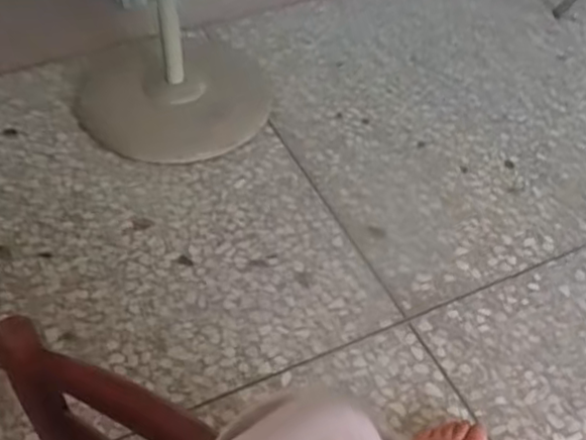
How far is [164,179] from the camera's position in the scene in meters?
1.409

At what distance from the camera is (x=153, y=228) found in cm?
132.8

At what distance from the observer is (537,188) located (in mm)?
1407

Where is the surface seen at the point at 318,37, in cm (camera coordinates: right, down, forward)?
(6.4, -45.2, 185.0)

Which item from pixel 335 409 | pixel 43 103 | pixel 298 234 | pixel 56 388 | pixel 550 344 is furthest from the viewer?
pixel 43 103

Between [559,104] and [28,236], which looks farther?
[559,104]

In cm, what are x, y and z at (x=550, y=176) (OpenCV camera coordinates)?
(51.7, -8.7, 143.8)

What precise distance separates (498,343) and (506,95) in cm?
68.5

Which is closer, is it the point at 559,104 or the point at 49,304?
the point at 49,304

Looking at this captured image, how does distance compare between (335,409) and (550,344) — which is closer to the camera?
(335,409)

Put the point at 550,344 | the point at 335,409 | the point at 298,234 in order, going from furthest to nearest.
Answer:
the point at 298,234 > the point at 550,344 > the point at 335,409

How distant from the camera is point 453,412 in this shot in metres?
1.066

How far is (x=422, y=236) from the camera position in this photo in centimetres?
131.4

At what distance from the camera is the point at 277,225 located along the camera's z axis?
1.323m

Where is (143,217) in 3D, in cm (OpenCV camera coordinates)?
(-27.7, -0.3, 134.0)

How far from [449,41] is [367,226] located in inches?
25.48

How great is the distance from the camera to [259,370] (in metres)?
1.110

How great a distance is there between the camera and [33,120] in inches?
61.74

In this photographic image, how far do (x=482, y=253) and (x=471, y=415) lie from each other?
327 mm

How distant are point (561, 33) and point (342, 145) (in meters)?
0.692

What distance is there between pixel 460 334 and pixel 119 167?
0.747m

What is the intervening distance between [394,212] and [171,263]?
433mm

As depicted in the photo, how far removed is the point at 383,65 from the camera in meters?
1.682
